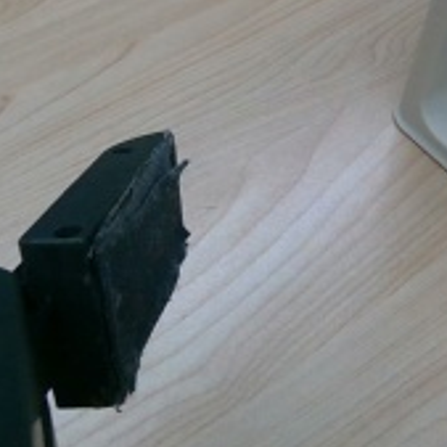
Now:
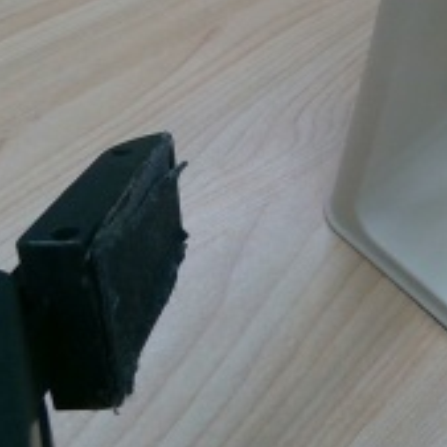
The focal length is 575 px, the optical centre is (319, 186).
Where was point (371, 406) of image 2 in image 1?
[422, 260]
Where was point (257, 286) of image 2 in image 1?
[333, 165]
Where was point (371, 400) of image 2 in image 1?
[422, 256]
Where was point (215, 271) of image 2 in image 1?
[299, 151]
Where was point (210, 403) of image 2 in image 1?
[290, 243]
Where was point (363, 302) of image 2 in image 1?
[421, 185]
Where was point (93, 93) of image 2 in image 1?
[206, 14]
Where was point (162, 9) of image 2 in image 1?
out of view
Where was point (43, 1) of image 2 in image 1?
out of view
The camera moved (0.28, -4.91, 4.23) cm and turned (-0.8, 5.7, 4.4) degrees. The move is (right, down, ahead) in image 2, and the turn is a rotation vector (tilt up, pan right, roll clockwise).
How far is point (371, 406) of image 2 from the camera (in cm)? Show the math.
In image 1: (422, 260)
Lens distortion: small
With the camera's turn undone = (422, 260) rotated by (0.8, -5.7, -4.4) degrees = (369, 245)
Shift in y = 245 - 406 = -161 px
Pixels from centre = 245 - 186 = 59 px
Depth = (focal length * move down - pixels from centre * move ahead) / shift = (575 * (-4.91) - 59 * 4.23) / (-161) = (-2823.25 - 249.57) / (-161) = -3072.82 / (-161) = 19.1 cm
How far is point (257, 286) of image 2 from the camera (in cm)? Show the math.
In image 1: (333, 165)
Lens distortion: small
With the camera's turn undone = (333, 165) rotated by (0.8, -5.7, -4.4) degrees = (274, 158)
Shift in y = 158 - 286 = -128 px
Pixels from centre = 158 - 186 = -28 px
Depth = (focal length * move down - pixels from centre * move ahead) / shift = (575 * (-4.91) - (-28) * 4.23) / (-128) = (-2823.25 - (-118.44)) / (-128) = -2704.81 / (-128) = 21.1 cm
